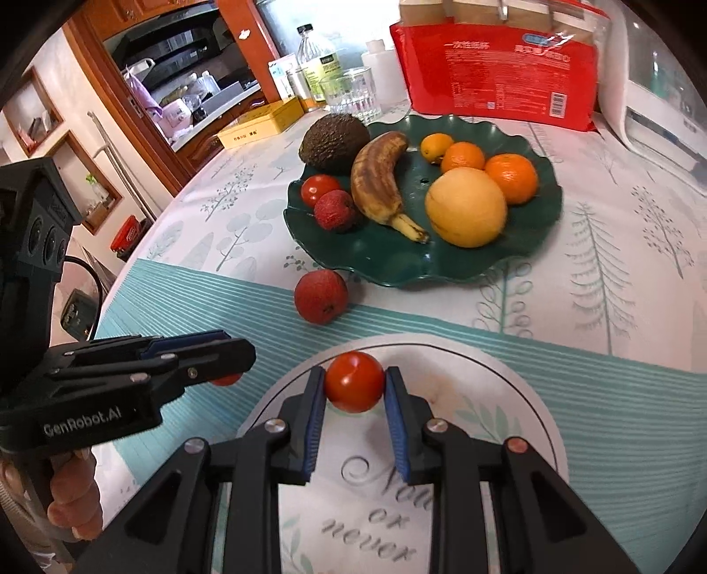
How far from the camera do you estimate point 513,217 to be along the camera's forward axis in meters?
0.170

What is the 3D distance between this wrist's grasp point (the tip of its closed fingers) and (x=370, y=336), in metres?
0.041

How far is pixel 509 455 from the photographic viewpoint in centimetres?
6.1

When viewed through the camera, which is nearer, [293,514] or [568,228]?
[293,514]

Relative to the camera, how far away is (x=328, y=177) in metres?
0.216

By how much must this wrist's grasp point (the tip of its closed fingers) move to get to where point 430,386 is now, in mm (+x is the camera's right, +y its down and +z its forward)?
(41, 9, 11)

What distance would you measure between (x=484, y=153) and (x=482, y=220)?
0.459 feet

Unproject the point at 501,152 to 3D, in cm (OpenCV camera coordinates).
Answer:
(14.5, -15.0, 20.7)

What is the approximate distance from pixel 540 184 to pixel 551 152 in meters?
0.115

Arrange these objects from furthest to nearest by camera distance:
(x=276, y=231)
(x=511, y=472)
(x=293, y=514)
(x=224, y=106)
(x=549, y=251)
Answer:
(x=224, y=106)
(x=276, y=231)
(x=549, y=251)
(x=293, y=514)
(x=511, y=472)

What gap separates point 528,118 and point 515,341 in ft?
1.098

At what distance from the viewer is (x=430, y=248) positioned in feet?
0.592

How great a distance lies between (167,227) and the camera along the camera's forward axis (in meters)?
0.370

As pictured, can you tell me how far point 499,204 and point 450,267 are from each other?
5.0 centimetres

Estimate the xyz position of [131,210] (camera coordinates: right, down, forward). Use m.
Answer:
(-1.165, -0.485, 0.983)

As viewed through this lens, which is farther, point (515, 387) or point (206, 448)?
point (515, 387)

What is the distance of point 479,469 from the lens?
64 millimetres

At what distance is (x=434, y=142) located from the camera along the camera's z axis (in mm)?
208

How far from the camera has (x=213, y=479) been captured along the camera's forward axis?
6.2cm

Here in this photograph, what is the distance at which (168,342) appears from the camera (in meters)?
0.128

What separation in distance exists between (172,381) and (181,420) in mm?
122

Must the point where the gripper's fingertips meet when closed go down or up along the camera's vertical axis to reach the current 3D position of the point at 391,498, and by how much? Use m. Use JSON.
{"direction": "down", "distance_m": 0.065}

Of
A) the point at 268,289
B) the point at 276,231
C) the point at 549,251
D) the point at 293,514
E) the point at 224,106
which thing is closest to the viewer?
the point at 293,514

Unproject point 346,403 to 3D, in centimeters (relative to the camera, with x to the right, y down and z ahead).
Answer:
(-0.3, 4.1, 10.6)

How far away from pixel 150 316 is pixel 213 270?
11.0 cm

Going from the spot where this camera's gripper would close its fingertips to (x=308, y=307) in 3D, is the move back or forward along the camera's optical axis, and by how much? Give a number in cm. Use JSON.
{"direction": "forward", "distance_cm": 3.2}
